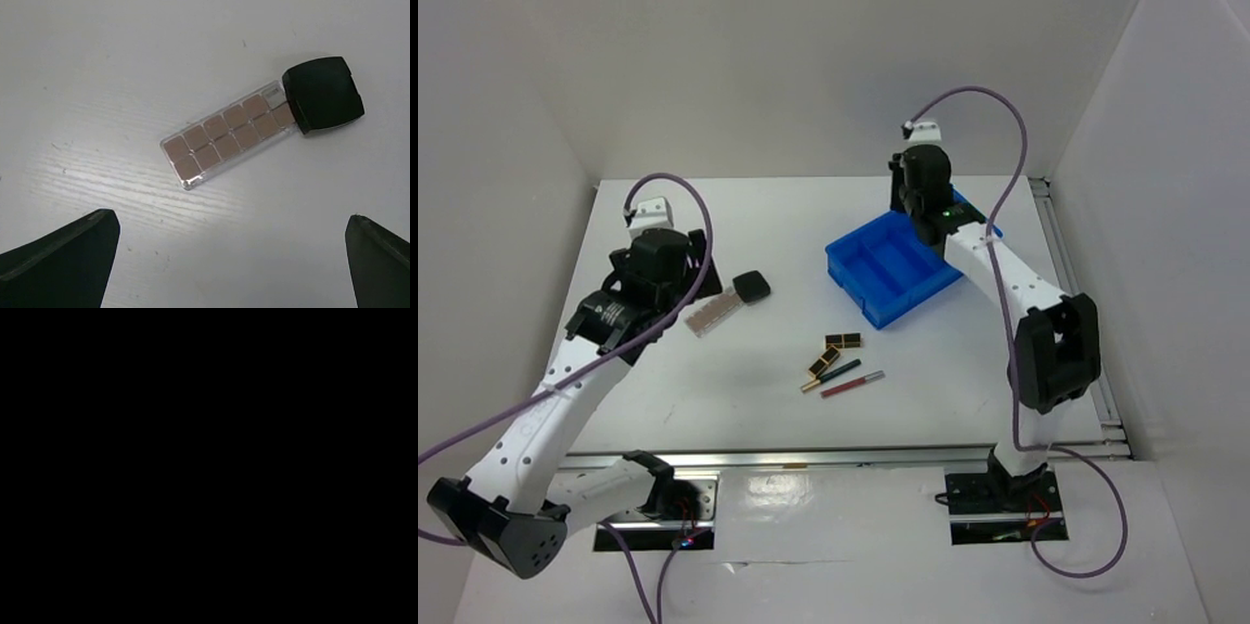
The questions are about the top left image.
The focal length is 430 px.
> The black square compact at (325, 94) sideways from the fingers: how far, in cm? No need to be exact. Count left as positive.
-8
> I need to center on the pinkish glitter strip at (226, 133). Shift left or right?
left
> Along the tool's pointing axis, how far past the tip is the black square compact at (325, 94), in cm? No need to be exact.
22
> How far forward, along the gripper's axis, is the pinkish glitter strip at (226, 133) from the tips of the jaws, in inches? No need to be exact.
8
